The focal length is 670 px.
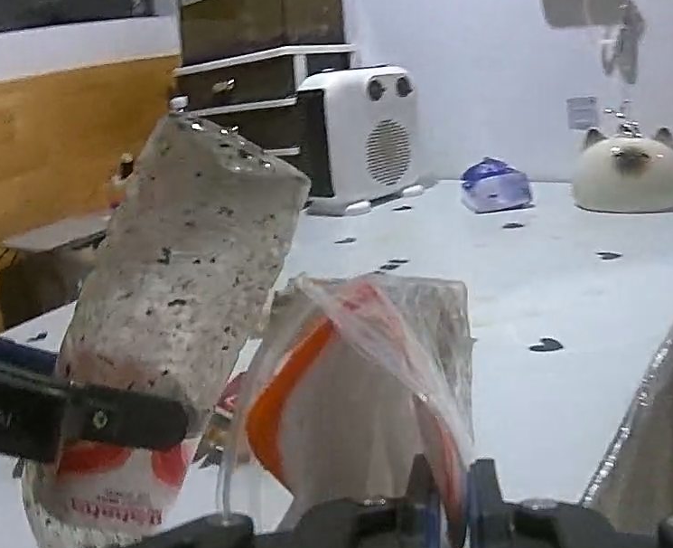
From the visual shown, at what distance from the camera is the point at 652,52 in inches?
38.70

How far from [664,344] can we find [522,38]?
2.619 feet

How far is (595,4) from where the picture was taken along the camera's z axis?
1017mm

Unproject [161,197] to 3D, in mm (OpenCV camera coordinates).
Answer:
(-56, -24, 208)

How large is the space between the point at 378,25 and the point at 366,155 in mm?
364

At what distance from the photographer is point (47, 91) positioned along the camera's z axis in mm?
1381

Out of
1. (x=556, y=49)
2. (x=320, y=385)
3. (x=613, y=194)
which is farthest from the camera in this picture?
(x=556, y=49)

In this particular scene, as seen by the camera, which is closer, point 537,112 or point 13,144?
point 537,112

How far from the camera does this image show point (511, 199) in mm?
978

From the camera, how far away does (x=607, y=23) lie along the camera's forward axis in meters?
1.01

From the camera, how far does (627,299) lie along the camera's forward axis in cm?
58.6

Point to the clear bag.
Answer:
[372, 393]

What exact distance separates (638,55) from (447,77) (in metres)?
0.37

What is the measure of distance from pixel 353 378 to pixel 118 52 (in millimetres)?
1588

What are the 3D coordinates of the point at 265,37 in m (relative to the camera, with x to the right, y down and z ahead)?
(-0.147, -0.446, 1.223)

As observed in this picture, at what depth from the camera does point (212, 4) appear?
50.66 inches

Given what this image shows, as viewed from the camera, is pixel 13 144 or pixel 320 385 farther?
pixel 13 144

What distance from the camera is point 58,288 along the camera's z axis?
4.093ft
